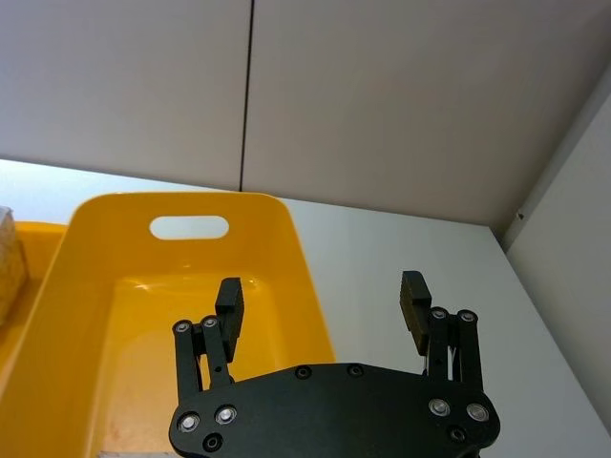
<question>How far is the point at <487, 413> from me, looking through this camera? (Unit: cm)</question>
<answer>It's roughly 10.4 centimeters from the lens.</answer>
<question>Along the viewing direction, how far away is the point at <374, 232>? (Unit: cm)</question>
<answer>Maybe 52.4 centimeters.</answer>
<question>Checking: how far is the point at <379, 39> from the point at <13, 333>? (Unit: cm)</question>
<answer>Estimated: 46.2 centimeters.</answer>
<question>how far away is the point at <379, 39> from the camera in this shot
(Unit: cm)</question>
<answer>Somewhere near 40.1 centimeters.</answer>
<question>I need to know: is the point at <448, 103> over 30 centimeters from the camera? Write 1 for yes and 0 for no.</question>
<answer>1</answer>
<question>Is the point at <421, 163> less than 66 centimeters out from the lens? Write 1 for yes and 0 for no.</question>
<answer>1</answer>
